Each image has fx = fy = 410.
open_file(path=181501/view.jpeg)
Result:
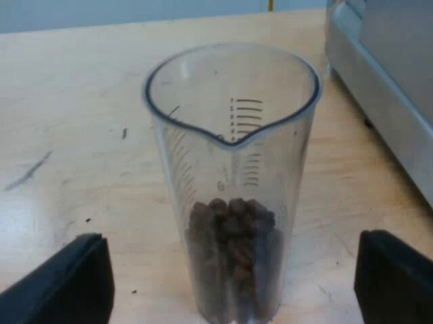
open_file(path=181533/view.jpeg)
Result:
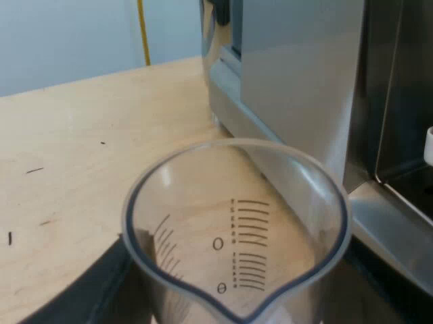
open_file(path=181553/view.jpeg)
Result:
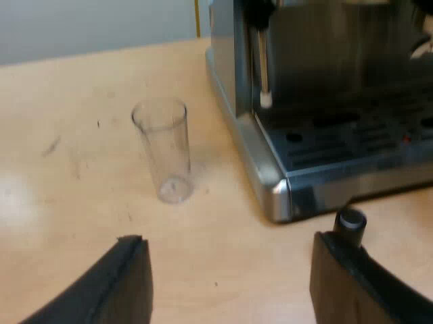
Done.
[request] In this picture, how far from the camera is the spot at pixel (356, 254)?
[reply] 3.9 inches.
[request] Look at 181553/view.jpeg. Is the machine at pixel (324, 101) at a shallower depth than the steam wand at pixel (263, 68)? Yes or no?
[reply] No.
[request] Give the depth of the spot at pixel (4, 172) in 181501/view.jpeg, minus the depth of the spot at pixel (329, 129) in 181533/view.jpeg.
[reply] 2.9 inches.
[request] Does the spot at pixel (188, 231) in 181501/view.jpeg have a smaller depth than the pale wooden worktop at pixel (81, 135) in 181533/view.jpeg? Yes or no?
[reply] Yes.
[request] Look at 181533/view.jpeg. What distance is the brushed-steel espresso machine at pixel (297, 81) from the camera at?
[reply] 8.3 inches.
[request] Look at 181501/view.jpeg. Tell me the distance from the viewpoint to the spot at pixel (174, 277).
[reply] 8.0 inches.
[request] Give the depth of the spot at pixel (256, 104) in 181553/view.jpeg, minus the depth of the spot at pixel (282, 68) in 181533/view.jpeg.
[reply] 9.6 inches.
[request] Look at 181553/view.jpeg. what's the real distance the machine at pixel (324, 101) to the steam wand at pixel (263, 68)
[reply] 4.2 inches.
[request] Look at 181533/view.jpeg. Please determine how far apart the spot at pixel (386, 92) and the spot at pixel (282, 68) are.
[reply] 2.4 inches.
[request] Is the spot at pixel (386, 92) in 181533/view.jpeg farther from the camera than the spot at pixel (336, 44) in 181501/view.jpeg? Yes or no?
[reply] No.
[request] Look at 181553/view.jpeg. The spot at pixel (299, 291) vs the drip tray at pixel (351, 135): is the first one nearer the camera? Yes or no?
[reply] Yes.
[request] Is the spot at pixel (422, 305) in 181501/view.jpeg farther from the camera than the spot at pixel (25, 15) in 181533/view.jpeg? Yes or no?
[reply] No.
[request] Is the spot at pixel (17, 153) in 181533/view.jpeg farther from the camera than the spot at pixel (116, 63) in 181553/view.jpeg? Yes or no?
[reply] No.
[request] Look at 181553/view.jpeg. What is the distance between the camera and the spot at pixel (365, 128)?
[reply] 17.5 inches.
